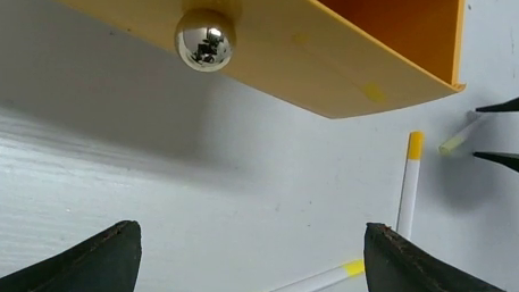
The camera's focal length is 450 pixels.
* **the small chrome knob width:** 2.2 centimetres
* **depth of the small chrome knob:** 16.1 centimetres
